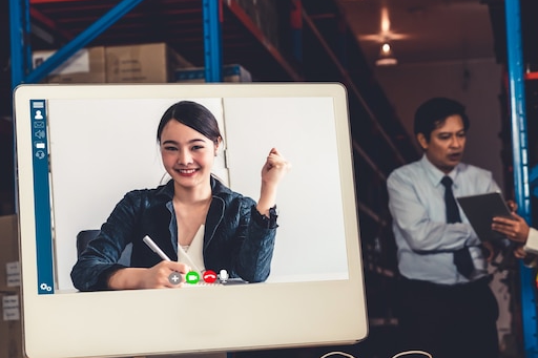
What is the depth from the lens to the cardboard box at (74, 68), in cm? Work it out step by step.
Edge pixels: (33, 65), (105, 63)
True span across the view: about 30.1 cm
Span in the image = sqrt((105 - 33)^2 + (65 - 63)^2) = 72 px
Focal length: about 860 px
Depth = focal length * true span / span in the image = 860 * 30.1 / 72 = 359.5 cm
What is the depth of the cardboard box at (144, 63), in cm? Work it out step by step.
Edge pixels: (105, 71), (193, 66)
True span across the view: about 36.5 cm
Span in the image = sqrt((193 - 105)^2 + (71 - 66)^2) = 88 px
Depth = focal length * true span / span in the image = 860 * 36.5 / 88 = 356.7 cm
